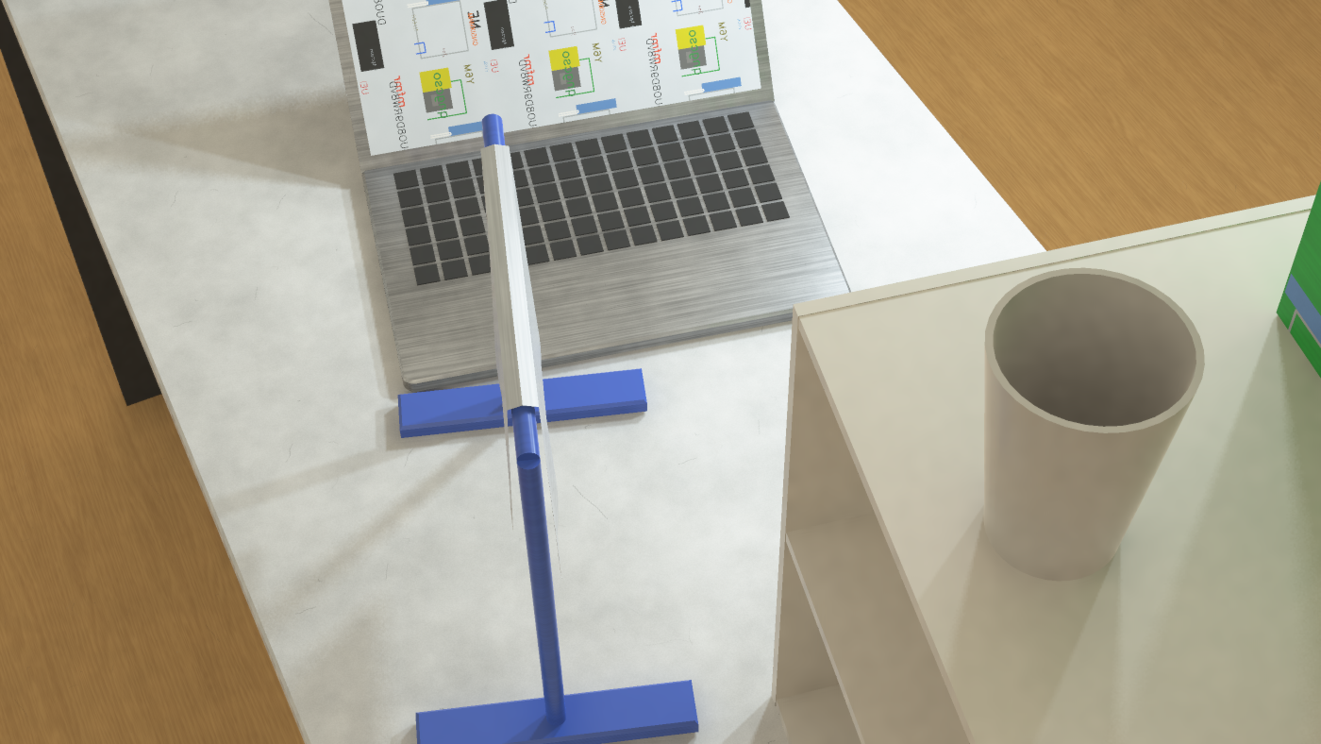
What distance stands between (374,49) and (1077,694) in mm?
814

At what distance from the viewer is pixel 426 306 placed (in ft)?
4.366

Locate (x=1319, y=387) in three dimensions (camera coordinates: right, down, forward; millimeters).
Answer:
(285, 7, 852)

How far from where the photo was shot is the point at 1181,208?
93.37 inches

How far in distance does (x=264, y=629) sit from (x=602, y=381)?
269 mm

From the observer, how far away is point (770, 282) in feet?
4.397

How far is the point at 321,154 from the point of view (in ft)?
4.738

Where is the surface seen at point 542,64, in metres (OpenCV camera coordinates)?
(-0.085, -0.221, 1.419)

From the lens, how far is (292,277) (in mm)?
1366

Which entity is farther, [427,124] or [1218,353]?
[427,124]

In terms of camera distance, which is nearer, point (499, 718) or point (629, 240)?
point (499, 718)

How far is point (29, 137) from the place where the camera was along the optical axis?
2480 mm

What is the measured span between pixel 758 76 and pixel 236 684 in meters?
0.890

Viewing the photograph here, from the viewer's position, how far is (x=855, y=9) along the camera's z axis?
2.615 metres

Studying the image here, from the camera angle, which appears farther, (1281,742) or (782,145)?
(782,145)

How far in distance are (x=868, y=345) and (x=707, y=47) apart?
0.613 metres

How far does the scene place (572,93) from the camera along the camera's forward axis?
1.428 m

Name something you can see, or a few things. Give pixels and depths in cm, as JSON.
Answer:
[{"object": "laptop", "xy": [601, 167], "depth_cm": 141.3}]
